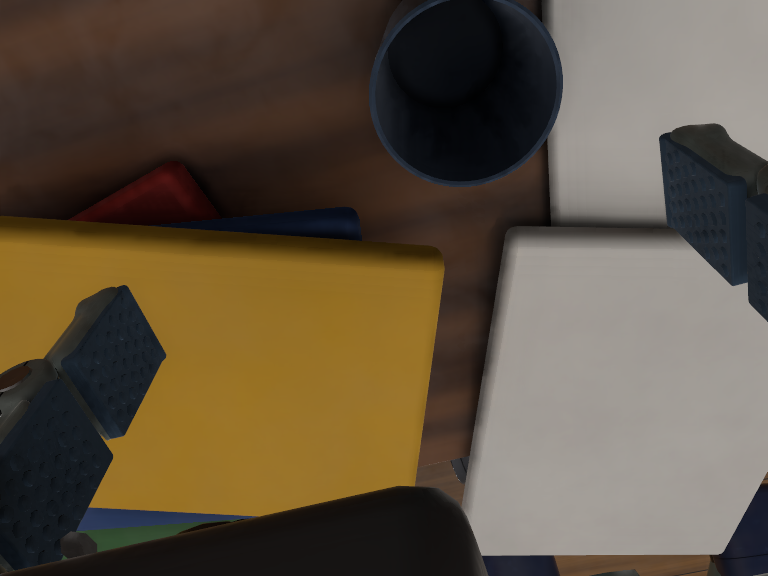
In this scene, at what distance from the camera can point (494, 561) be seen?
2.531 ft

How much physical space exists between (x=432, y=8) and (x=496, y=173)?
102mm

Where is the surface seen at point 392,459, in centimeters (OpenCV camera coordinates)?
(0.4, 8.5, 32.8)

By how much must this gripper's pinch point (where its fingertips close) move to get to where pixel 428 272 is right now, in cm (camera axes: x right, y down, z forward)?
(1.7, 0.2, 10.5)

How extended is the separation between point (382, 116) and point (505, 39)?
0.091 meters

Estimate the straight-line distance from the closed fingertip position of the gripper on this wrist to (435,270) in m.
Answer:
0.107

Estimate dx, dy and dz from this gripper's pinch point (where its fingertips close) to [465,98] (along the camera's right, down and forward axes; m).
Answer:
(0.038, -0.083, 0.149)

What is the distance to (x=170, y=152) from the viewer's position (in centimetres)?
34.4

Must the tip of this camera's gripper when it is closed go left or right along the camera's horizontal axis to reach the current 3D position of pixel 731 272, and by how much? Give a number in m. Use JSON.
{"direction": "right", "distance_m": 0.070}

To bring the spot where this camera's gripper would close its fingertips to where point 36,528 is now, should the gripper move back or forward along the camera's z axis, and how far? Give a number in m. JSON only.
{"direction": "back", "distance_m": 0.048}

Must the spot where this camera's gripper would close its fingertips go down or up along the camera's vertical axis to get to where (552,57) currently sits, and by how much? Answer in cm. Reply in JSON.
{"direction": "up", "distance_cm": 7.0}

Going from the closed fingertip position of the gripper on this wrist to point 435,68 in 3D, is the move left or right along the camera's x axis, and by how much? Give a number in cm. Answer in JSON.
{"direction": "right", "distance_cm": 2.3}

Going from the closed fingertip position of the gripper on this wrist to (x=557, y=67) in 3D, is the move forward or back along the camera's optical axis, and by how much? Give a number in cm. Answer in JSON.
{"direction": "forward", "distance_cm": 5.6}

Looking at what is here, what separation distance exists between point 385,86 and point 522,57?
58 mm

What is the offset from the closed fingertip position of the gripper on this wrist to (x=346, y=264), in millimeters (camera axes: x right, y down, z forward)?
(-17, -1, 103)

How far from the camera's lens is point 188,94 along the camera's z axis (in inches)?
12.96

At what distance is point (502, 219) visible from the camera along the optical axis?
1.189ft

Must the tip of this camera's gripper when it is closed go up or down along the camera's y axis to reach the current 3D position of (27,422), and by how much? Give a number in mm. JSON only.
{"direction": "down", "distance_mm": 35}

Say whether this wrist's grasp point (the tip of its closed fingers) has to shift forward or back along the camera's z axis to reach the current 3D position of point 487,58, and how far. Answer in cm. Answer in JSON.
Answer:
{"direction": "forward", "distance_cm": 14.0}

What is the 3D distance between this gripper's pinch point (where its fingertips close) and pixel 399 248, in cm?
11.1
